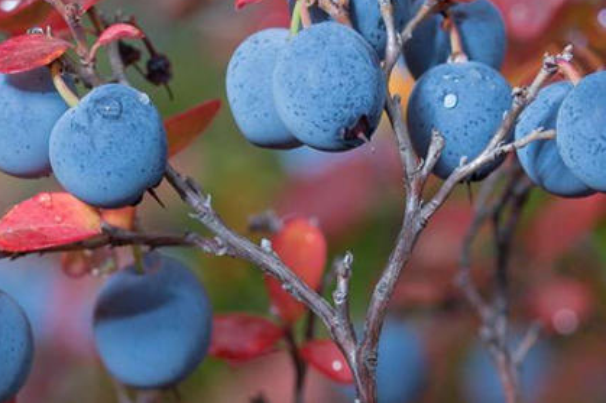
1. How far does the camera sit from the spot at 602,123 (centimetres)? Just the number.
12.8
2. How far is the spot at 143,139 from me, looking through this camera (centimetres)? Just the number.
13.3
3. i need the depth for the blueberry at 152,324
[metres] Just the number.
0.150
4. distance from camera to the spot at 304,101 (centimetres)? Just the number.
13.0
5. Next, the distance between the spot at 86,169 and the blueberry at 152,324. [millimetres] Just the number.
23
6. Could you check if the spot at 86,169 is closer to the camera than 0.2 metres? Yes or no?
yes
